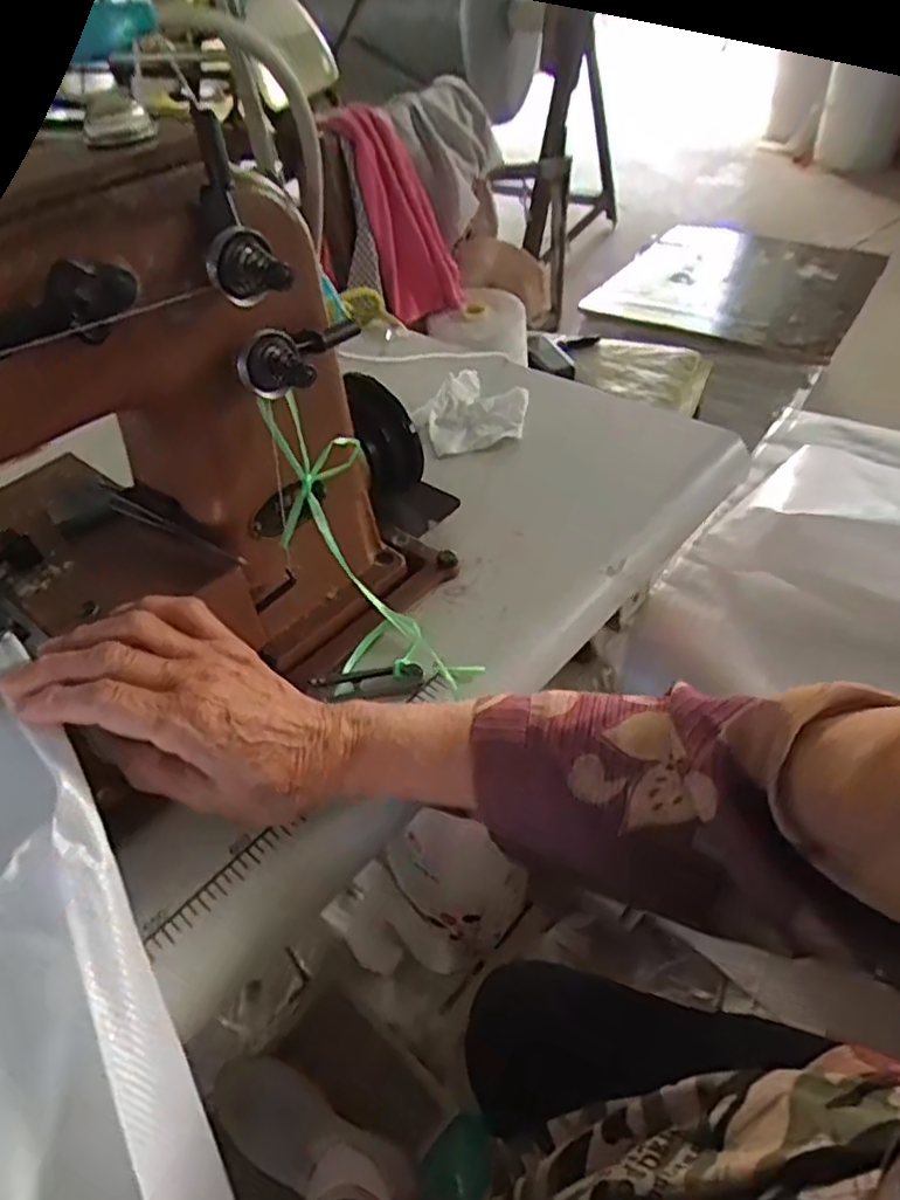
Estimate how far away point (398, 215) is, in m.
1.117
